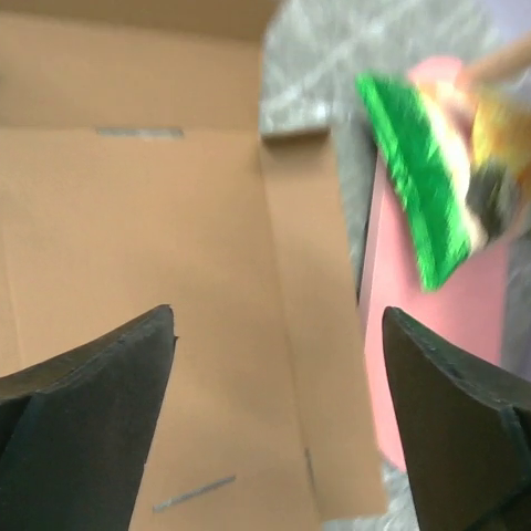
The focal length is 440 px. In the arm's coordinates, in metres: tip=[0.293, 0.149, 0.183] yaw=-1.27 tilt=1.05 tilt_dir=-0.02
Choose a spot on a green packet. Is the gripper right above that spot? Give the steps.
Green packet: pixel (469, 155)
Going straight down, the gripper lands at: (167, 309)
Error right in the picture ≈ 0.202 m
Error up in the picture ≈ 0.115 m
Picture right, in the arm's axes = (cos(yaw), sin(yaw)) = (cos(-1.27), sin(-1.27)) = (0.296, -0.955)
Picture up, in the arm's axes = (-sin(yaw), cos(yaw)) = (0.955, 0.296)
Move = error right · picture right + error up · picture up = 0.202 · (0.296, -0.955) + 0.115 · (0.955, 0.296) = (0.170, -0.159) m
Goal = tip + move = (0.293, 0.149) + (0.170, -0.159) = (0.463, -0.010) m
Distance to move = √(0.170² + (-0.159)²) = 0.233 m
Lined up (within 0.02 m)? 0.233 ≥ 0.02, so no
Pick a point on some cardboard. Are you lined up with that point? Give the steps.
Cardboard: pixel (71, 227)
Going straight down, the gripper lands at: (167, 309)
Error right in the picture ≈ -0.062 m
Error up in the picture ≈ 0.052 m
Picture right, in the arm's axes = (cos(yaw), sin(yaw)) = (cos(-1.27), sin(-1.27)) = (0.296, -0.955)
Picture up, in the arm's axes = (-sin(yaw), cos(yaw)) = (0.955, 0.296)
Move = error right · picture right + error up · picture up = -0.062 · (0.296, -0.955) + 0.052 · (0.955, 0.296) = (0.031, 0.075) m
Goal = tip + move = (0.293, 0.149) + (0.031, 0.075) = (0.324, 0.224) m
Distance to move = √(0.031² + 0.075²) = 0.081 m
Lined up (within 0.02 m)? 0.081 ≥ 0.02, so no
